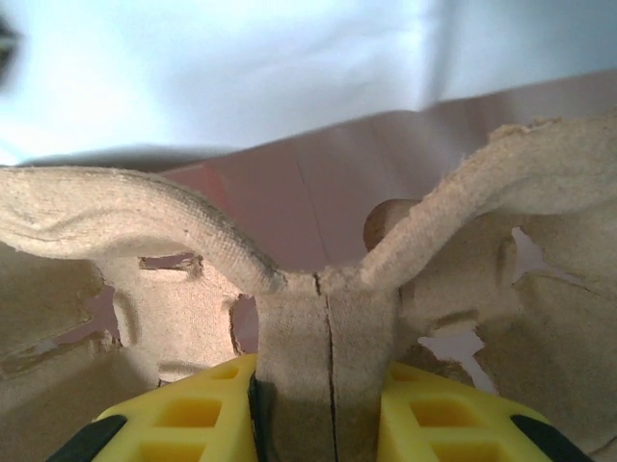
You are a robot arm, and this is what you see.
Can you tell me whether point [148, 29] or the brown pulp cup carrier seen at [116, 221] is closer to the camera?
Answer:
The brown pulp cup carrier seen at [116, 221]
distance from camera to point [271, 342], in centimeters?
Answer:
7 cm
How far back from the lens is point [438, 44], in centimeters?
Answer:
28 cm
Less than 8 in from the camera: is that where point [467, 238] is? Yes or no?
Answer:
Yes
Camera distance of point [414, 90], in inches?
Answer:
11 in
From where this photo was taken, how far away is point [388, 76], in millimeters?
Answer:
287 mm
